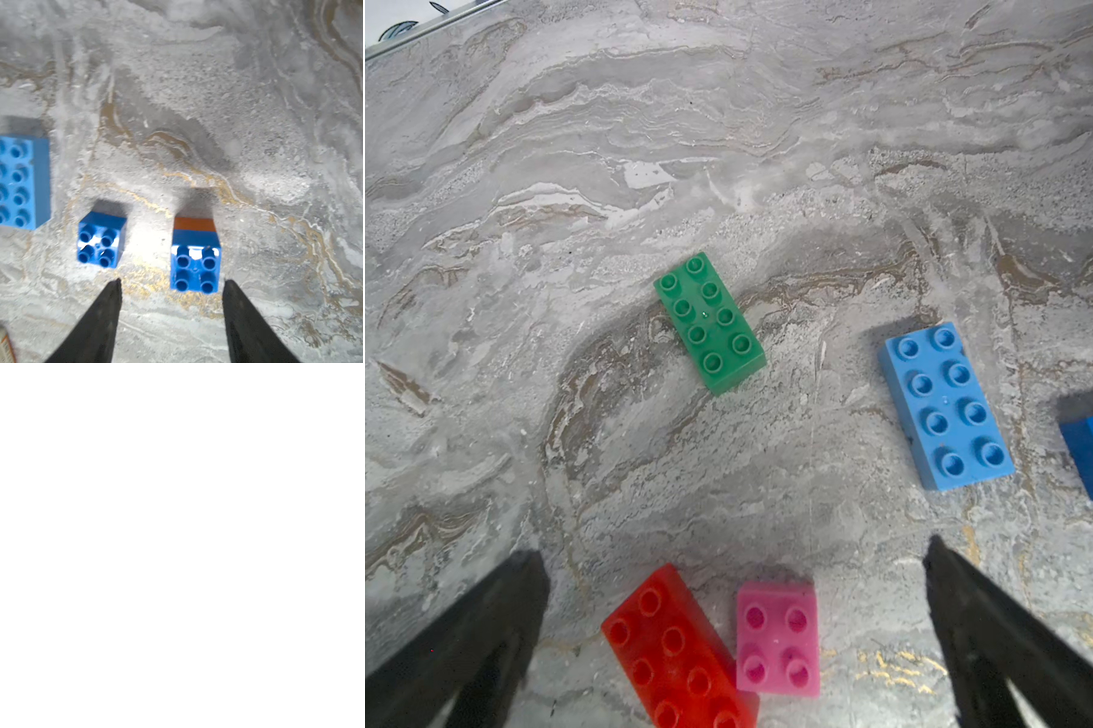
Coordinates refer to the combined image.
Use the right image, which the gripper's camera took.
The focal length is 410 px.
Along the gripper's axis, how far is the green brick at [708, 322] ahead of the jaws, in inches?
Roughly 5.0 in ahead of the tips.
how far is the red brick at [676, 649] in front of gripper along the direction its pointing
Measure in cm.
Roughly 2.9 cm ahead of the tips.
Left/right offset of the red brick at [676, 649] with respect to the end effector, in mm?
Probably 23 mm to the left.
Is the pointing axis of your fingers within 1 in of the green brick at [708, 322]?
Yes
